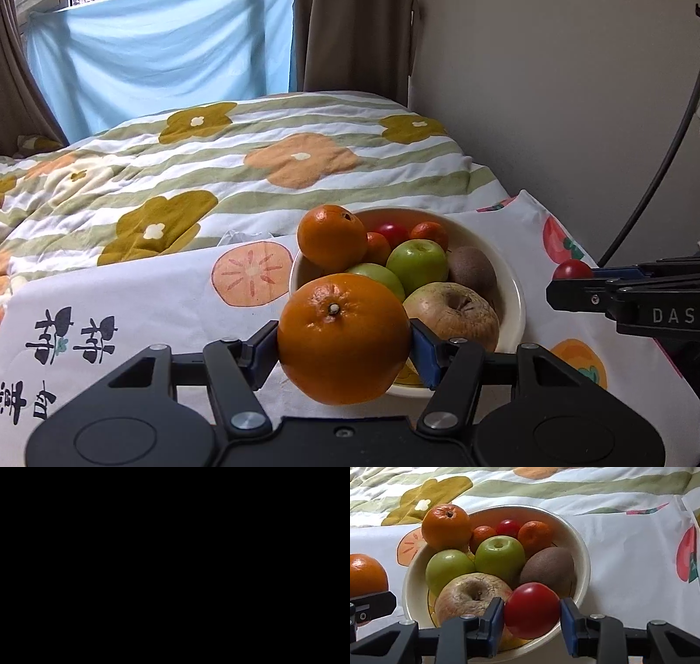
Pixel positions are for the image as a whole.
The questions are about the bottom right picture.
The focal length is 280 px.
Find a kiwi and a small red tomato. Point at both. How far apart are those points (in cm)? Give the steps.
Kiwi: at (549, 569), depth: about 26.6 cm
Small red tomato: at (532, 610), depth: about 13.4 cm
Offset in the image plane: about 1.8 cm
Depth offset = 26.6 - 13.4 = 13.2 cm
Total distance = sqrt(offset in the image plane^2 + depth offset^2) = sqrt(1.8^2 + 13.2^2) = 13.3 cm
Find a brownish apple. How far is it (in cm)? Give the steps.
Position in the image: (472, 595)
Opposite edges: (434, 605), (508, 585)
Apparent span = sqrt((508 - 434)^2 + (605 - 585)^2) = 77 px
True span: about 6.7 cm
Distance = focal length * true span / apparent span = 280 * 6.7 / 77 = 24.4 cm
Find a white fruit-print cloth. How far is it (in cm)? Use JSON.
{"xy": [635, 555], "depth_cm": 30.6}
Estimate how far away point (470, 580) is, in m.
0.238
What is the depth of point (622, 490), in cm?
66.9
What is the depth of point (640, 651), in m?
0.087
